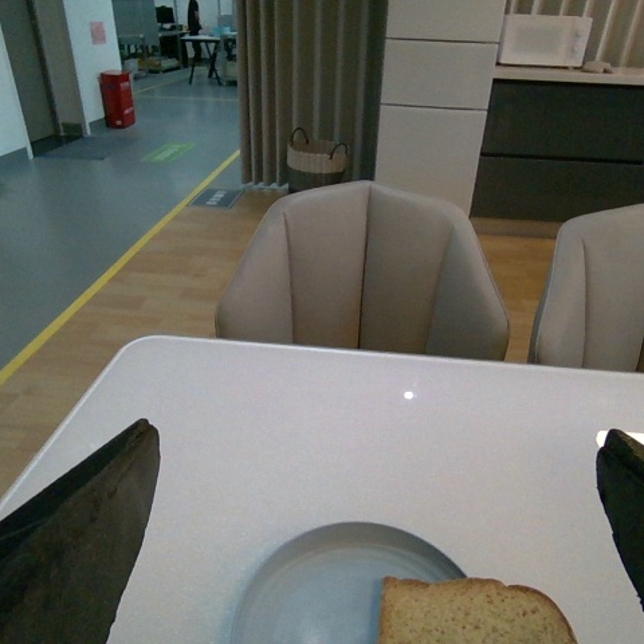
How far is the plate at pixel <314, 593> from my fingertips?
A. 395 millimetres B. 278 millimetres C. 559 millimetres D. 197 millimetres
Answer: A
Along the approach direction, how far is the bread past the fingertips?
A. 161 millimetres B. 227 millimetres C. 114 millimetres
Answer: A
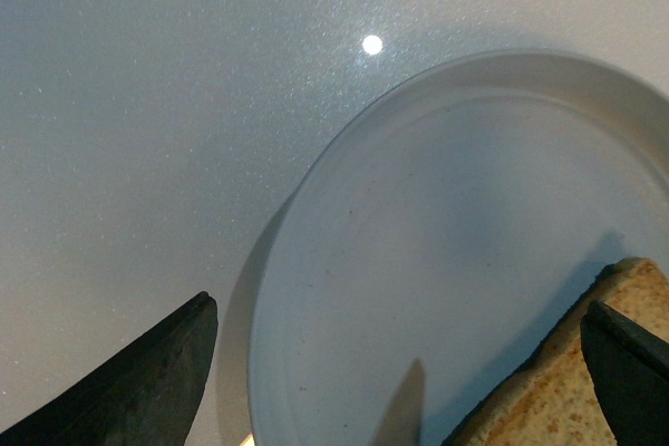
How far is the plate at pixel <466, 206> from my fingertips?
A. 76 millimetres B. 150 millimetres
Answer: A
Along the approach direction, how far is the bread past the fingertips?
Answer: 13 millimetres.
